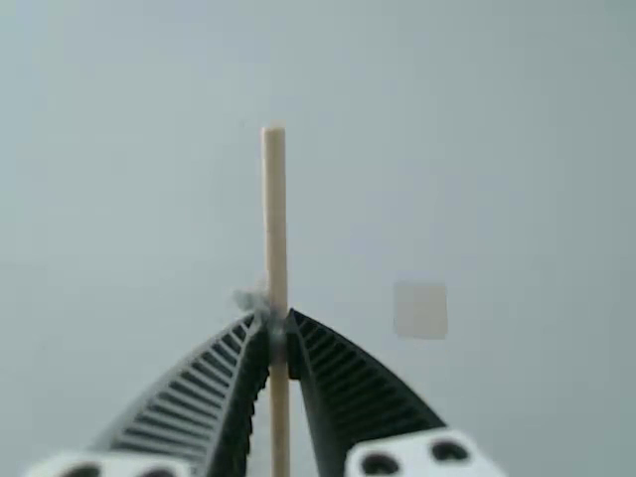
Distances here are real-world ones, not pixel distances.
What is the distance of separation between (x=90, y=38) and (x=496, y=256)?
0.382 m

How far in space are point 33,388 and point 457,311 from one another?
0.347 meters

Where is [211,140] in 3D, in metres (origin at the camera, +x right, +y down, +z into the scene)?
(-0.087, -0.082, 0.372)

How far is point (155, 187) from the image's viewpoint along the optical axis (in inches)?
14.60

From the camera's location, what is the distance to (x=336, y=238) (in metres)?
0.367

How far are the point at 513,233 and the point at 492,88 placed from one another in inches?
4.69

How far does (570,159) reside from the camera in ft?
1.202

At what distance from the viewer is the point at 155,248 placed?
1.207ft

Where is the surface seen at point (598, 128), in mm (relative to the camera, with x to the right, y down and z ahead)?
(230, -90, 366)

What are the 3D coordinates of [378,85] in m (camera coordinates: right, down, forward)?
(0.051, -0.128, 0.372)

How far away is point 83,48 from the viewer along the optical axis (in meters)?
0.376

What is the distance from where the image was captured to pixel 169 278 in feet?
1.201

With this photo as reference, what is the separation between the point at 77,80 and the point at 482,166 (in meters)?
0.343

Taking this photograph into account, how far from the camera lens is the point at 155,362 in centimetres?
36.0

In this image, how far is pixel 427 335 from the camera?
0.363m

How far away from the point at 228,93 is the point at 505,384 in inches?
12.89

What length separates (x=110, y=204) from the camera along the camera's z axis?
0.370 meters

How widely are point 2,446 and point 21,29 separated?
1.129 ft
